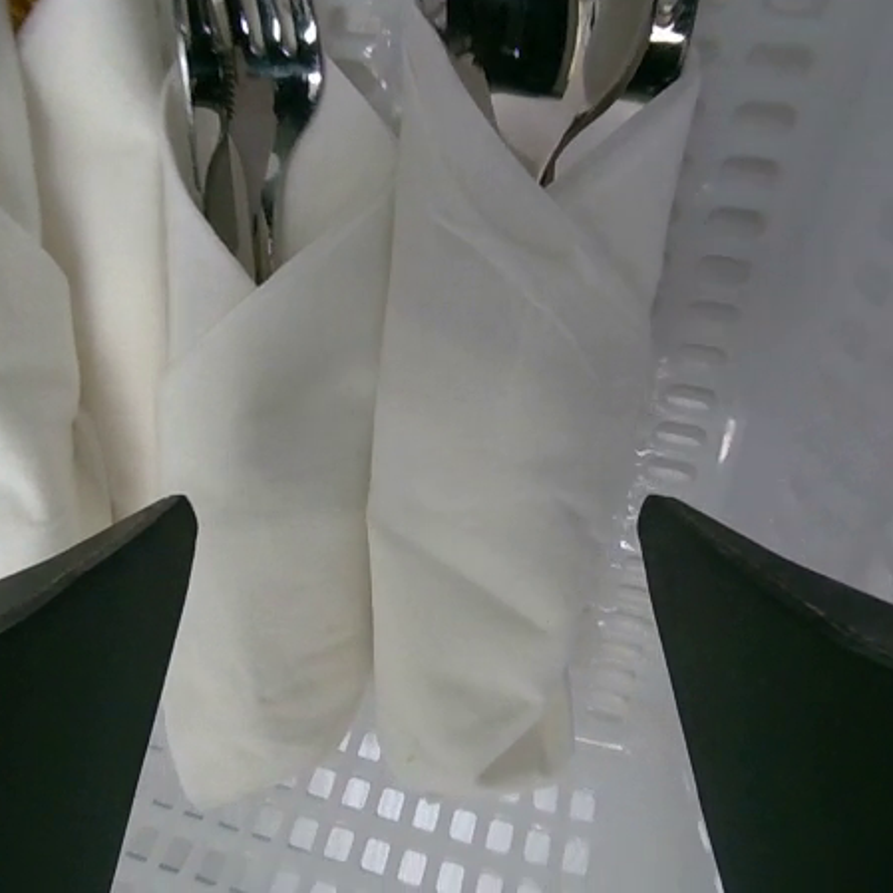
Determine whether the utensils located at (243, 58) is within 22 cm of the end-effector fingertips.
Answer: Yes
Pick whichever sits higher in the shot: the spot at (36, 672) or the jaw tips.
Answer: The jaw tips
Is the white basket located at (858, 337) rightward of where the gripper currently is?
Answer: Yes
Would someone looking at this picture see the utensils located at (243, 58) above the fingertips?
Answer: Yes
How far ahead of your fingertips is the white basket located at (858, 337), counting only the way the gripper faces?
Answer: Roughly 0.022 m
